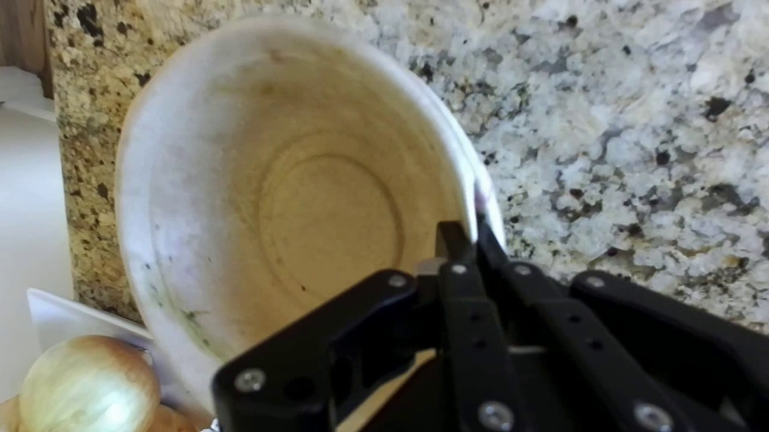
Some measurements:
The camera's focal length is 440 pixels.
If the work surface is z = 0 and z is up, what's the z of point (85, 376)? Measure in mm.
65

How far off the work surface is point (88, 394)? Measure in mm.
70

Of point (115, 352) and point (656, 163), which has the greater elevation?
point (115, 352)

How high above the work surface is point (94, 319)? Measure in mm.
27

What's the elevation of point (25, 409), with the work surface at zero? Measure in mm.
89

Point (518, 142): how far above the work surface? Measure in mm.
0

